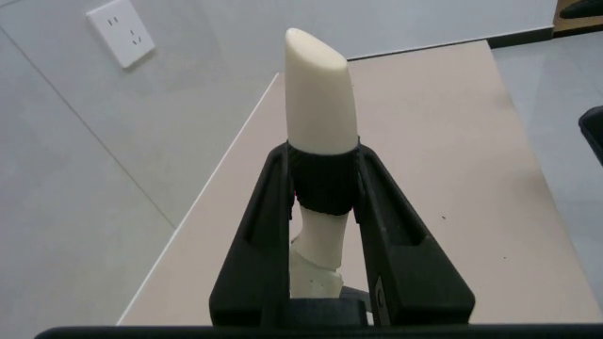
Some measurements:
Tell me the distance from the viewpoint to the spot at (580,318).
Around 30 centimetres.

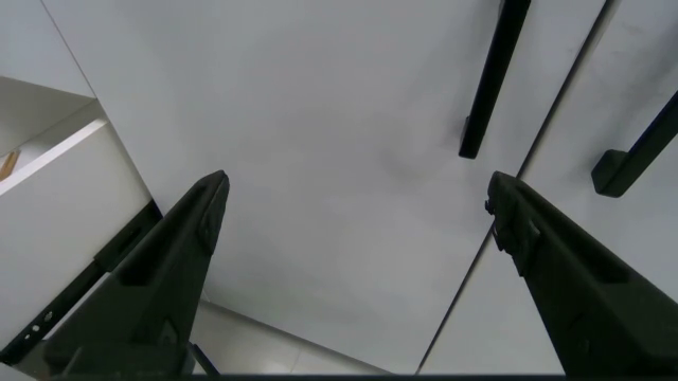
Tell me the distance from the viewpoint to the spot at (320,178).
Around 30 centimetres.

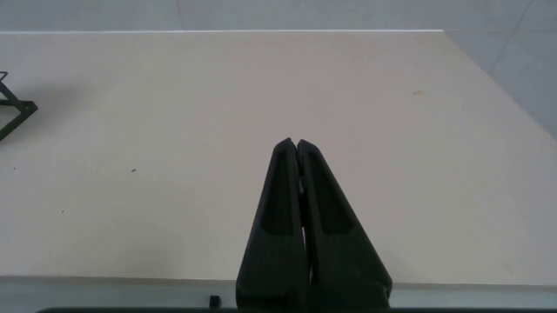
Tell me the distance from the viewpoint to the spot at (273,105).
Around 43 centimetres.

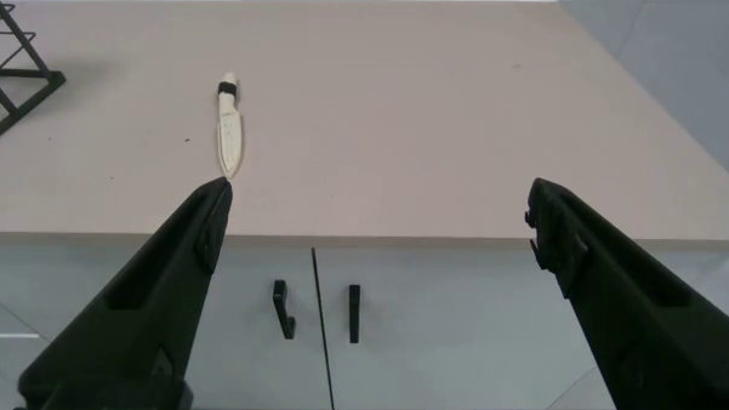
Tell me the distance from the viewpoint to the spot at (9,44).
Around 53 centimetres.

